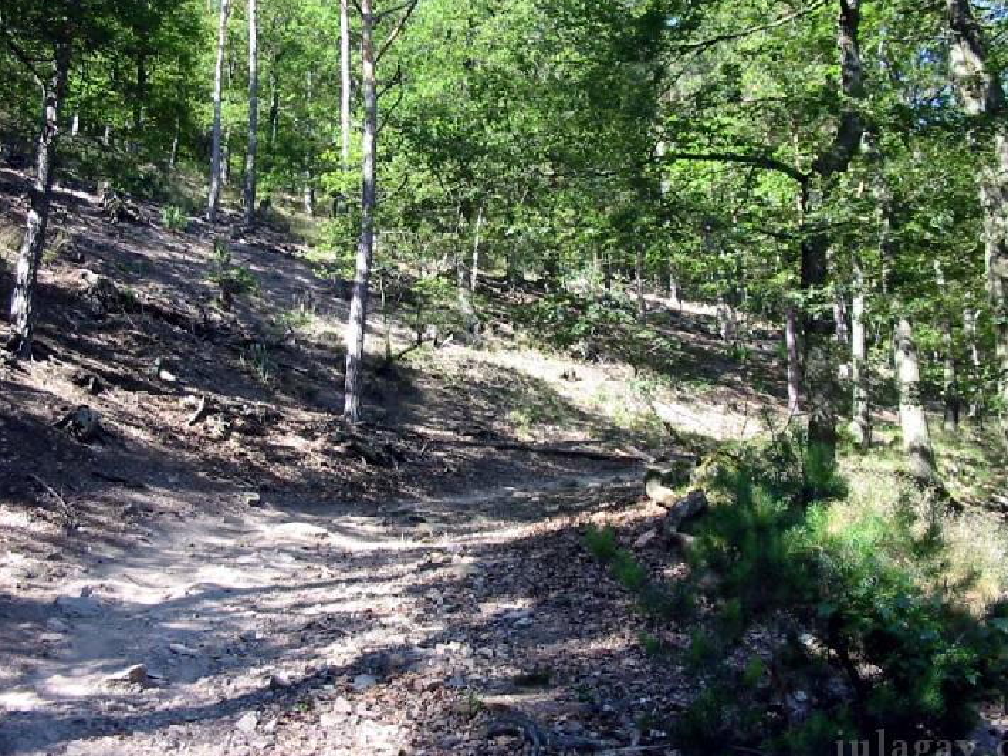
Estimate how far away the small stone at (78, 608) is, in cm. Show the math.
Endpoints: (54, 604), (102, 606)
True size ≈ 38.7 cm
Size in the image = √((102 - 54)² + (606 - 604)²) = 48 px
Focal length ≈ 780 px
Distance = focal length × true size / size in the image = 780 × 38.7 / 48 = 628.9 cm
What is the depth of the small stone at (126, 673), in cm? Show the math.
Endpoints: (105, 677), (147, 677)
True size ≈ 28.3 cm
Size in the image = 147 - 105 = 42 px
Distance = focal length × true size / size in the image = 780 × 28.3 / 42 = 525.6 cm
